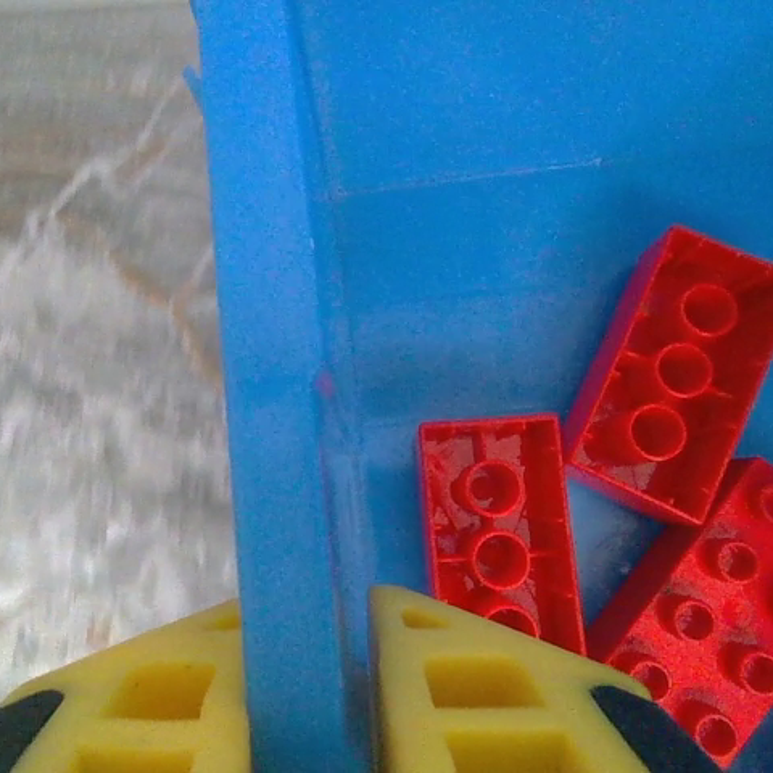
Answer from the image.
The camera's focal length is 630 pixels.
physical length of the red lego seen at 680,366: 2.5 in.
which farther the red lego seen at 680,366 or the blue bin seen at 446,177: The blue bin.
